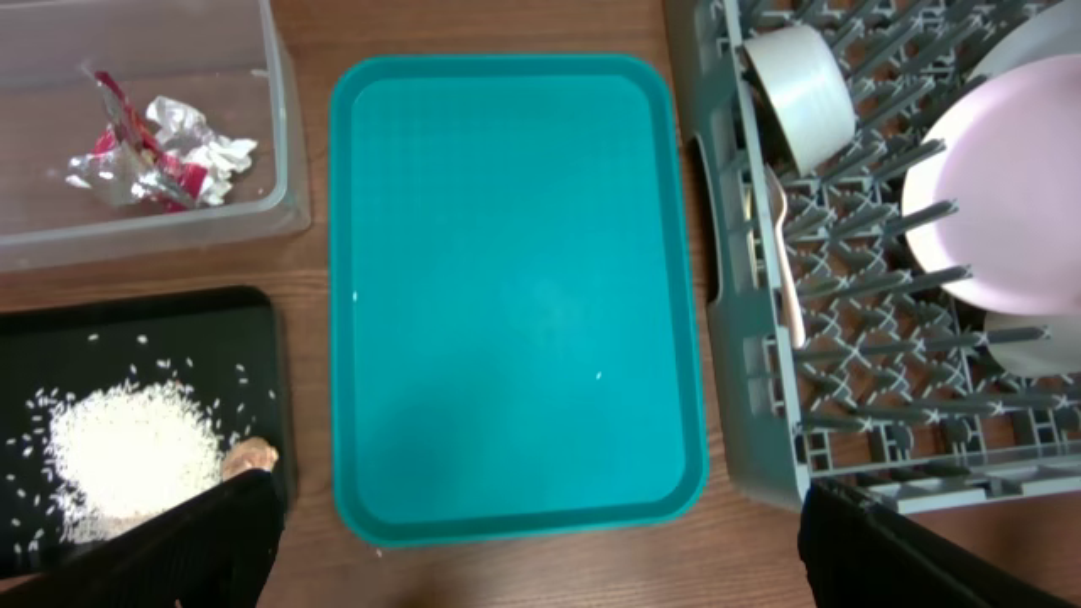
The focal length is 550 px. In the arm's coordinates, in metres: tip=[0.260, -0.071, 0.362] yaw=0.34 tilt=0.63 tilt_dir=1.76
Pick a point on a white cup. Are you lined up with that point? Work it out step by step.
White cup: at (789, 56)
Going straight down, the gripper lands at: (490, 416)
Gap right in the image ≈ 0.204 m
Gap up in the image ≈ 0.258 m
Image right, in the arm's axes = (cos(yaw), sin(yaw)) = (cos(0.34), sin(0.34)) = (0.943, 0.333)
Image up, in the arm's axes = (-sin(yaw), cos(yaw)) = (-0.333, 0.943)
Move = gap right · image right + gap up · image up = 0.204 · (0.943, 0.333) + 0.258 · (-0.333, 0.943) = (0.106, 0.311) m
New position = tip + move = (0.260, -0.071) + (0.106, 0.311) = (0.366, 0.240) m
Length of the move = √(0.106² + 0.311²) = 0.329 m
Lined up (within 0.02 m)? 0.329 ≥ 0.02, so no
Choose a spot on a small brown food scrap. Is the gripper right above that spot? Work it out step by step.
Small brown food scrap: at (254, 455)
Going straight down, the gripper lands at: (490, 416)
Gap right in the image ≈ -0.181 m
Gap up in the image ≈ -0.031 m
Image right, in the arm's axes = (cos(yaw), sin(yaw)) = (cos(0.34), sin(0.34)) = (0.943, 0.333)
Image up, in the arm's axes = (-sin(yaw), cos(yaw)) = (-0.333, 0.943)
Move = gap right · image right + gap up · image up = -0.181 · (0.943, 0.333) + (-0.031) · (-0.333, 0.943) = (-0.160, -0.090) m
New position = tip + move = (0.260, -0.071) + (-0.160, -0.090) = (0.100, -0.161) m
Length of the move = √((-0.160)² + (-0.090)²) = 0.184 m
Lined up (within 0.02 m)? 0.184 ≥ 0.02, so no
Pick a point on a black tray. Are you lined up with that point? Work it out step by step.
Black tray: at (211, 328)
Going straight down, the gripper lands at: (490, 416)
Gap right in the image ≈ -0.228 m
Gap up in the image ≈ 0.068 m
Image right, in the arm's axes = (cos(yaw), sin(yaw)) = (cos(0.34), sin(0.34)) = (0.943, 0.333)
Image up, in the arm's axes = (-sin(yaw), cos(yaw)) = (-0.333, 0.943)
Move = gap right · image right + gap up · image up = -0.228 · (0.943, 0.333) + 0.068 · (-0.333, 0.943) = (-0.238, -0.012) m
New position = tip + move = (0.260, -0.071) + (-0.238, -0.012) = (0.022, -0.083) m
Length of the move = √((-0.238)² + (-0.012)²) = 0.238 m
Lined up (within 0.02 m)? 0.238 ≥ 0.02, so no
